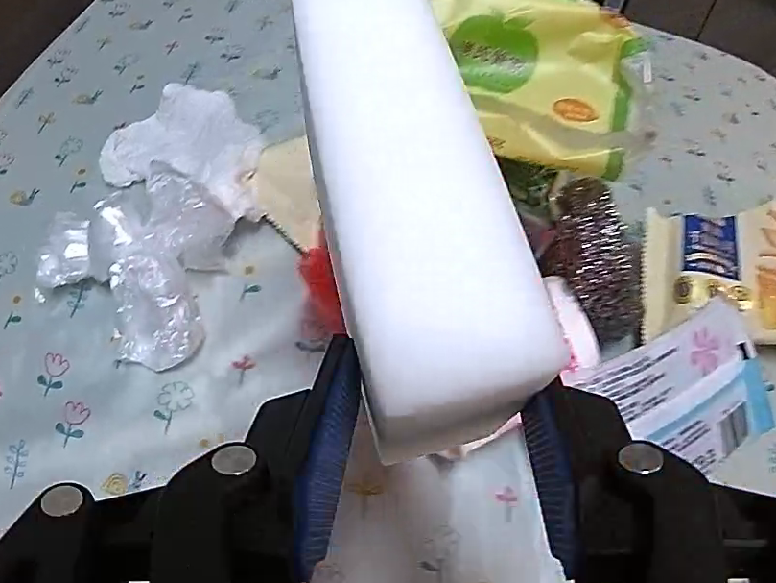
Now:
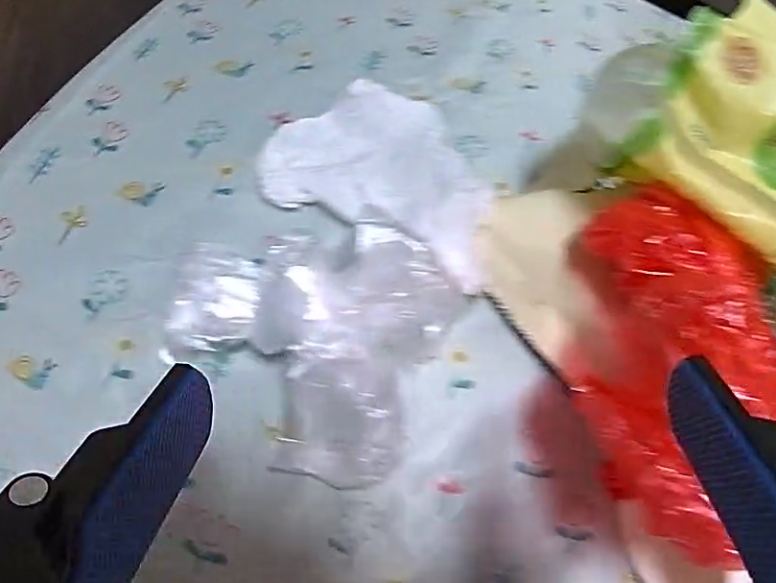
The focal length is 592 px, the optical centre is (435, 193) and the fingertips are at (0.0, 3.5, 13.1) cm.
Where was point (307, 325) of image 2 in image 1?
[117, 248]
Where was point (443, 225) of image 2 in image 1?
[218, 169]
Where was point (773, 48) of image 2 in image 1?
out of view
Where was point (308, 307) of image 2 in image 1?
[116, 235]
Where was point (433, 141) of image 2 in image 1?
[223, 117]
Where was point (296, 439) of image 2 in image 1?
[126, 339]
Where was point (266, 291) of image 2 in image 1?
[90, 231]
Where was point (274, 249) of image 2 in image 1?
[98, 204]
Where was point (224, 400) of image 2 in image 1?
[81, 323]
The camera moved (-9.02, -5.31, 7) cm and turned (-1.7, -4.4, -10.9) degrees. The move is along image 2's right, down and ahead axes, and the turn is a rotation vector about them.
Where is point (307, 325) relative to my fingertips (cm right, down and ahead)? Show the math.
Same point in image 1: (117, 248)
Lens distortion: significant, but it mostly cancels in the depth
With the camera's turn undone = (117, 248) rotated by (1.7, 4.4, 10.9) degrees = (171, 174)
Disparity in y = 174 - 325 = -151 px
Pixels from centre = 174 - 193 = -19 px
Depth = (focal length * move down - pixels from centre * move ahead) / disparity = (592 * (-5.31) - (-19) * 7) / (-151) = (-3143.52 - (-133)) / (-151) = -3010.52 / (-151) = 19.9 cm
Right of the camera ≈ -4.5 cm
Down from the camera ≈ 4.6 cm
From the fingertips = (right, down, depth) - fingertips = (-4.5, 4.6, 19.9) - (0.0, 3.5, 13.1) = (-4.5, 1.1, 6.8) cm
Is that point where the fingertips would close? no
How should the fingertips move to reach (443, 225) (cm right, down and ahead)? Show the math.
Same point in image 1: (218, 169)
Lens distortion: too large to triangulate
Depth by eye ≈ 23.6 cm
Right of the camera = (x - centre x) * depth / focal length = (443 - 435) * 23.6 / 592 = 0.3 cm
Down from the camera = (y - centre y) * depth / focal length = (225 - 193) * 23.6 / 592 = 1.3 cm
From the fingertips = (right, down, depth) - fingertips = (0.3, 1.3, 23.6) - (0.0, 3.5, 13.1) = (0.3, -2.2, 10.5) cm
Is that point where the fingertips would close? no
